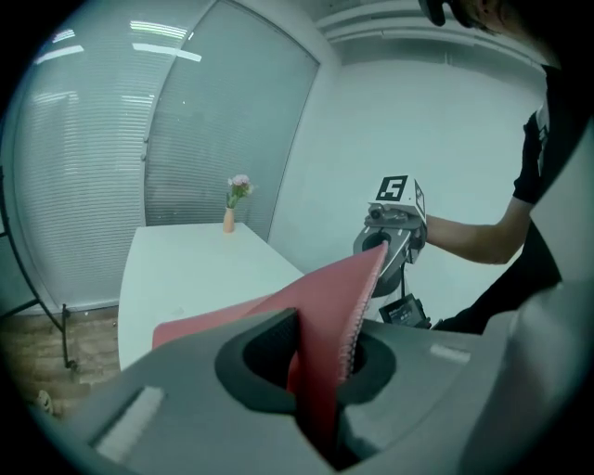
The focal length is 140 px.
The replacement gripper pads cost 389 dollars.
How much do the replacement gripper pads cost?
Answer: The replacement gripper pads cost 389 dollars.
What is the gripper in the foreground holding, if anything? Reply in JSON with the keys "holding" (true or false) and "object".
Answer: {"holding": true, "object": "flat, flexible red item with a stitched edge"}
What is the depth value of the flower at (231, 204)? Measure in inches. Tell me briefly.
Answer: It's roughly 25.9 inches from the lens.
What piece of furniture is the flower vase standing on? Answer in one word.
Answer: Table
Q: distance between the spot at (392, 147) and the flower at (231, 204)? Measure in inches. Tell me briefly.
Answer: ~43.3 inches
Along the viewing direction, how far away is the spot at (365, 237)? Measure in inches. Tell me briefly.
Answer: 9.5 inches or so.
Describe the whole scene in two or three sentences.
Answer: A wide, round-edged view shows a room with pale walls, large glass panels with blinds behind them, and a white table with a small vase of flowers. In the foreground, gripper jaws hold a flat, flexible red item with stitching along its edge. On the right, a person in dark clothing holds another gripper-like device with a black-and-white square marker on it.
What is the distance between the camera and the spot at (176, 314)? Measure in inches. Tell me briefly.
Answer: Approximately 9.6 inches.
